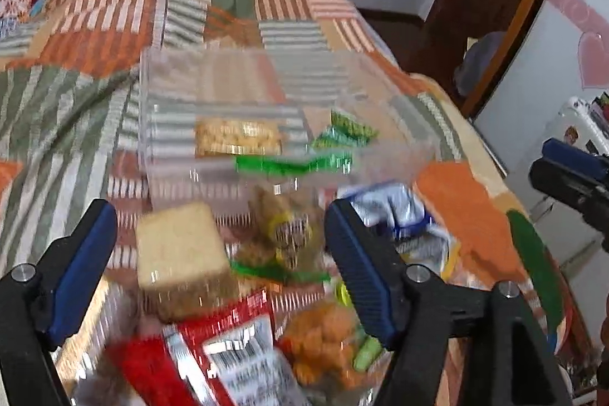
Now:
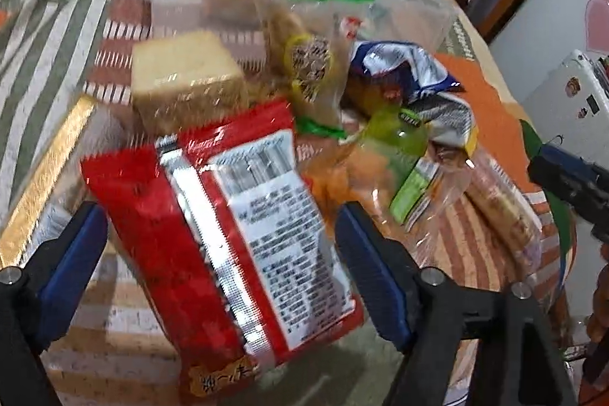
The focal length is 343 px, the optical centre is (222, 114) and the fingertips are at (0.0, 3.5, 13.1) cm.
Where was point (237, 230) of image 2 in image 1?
[225, 393]
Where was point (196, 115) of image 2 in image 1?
[194, 295]
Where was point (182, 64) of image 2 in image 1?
[180, 252]
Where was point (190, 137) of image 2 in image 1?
[187, 326]
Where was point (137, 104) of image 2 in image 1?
[145, 291]
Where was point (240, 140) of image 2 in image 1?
[227, 327]
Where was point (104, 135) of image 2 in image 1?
[119, 308]
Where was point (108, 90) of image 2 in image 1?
[117, 253]
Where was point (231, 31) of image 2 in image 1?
[224, 184]
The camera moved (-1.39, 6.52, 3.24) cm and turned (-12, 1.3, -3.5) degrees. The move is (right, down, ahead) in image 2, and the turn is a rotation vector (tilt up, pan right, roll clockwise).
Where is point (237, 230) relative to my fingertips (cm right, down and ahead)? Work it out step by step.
Match in image 1: (225, 393)
Lens distortion: too large to triangulate
Depth ≈ 12.0 cm
Right of the camera = (x − centre x) × depth / focal length = (237 − 222) × 12.0 / 343 = 0.5 cm
Down from the camera = (y − centre y) × depth / focal length = (230 − 114) × 12.0 / 343 = 4.1 cm
From the fingertips = (right, down, depth) − fingertips = (0.5, 4.1, 12.0) − (0.0, 3.5, 13.1) = (0.5, 0.6, -1.1) cm
Between the fingers? yes
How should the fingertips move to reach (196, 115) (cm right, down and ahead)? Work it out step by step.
Match in image 1: (194, 295)
Lens distortion: too large to triangulate
Depth ≈ 16.7 cm
Right of the camera = (x − centre x) × depth / focal length = (196 − 222) × 16.7 / 343 = -1.3 cm
Down from the camera = (y − centre y) × depth / focal length = (115 − 114) × 16.7 / 343 = 0.0 cm
From the fingertips = (right, down, depth) − fingertips = (-1.3, 0.0, 16.7) − (0.0, 3.5, 13.1) = (-1.3, -3.5, 3.6) cm
Between the fingers? no
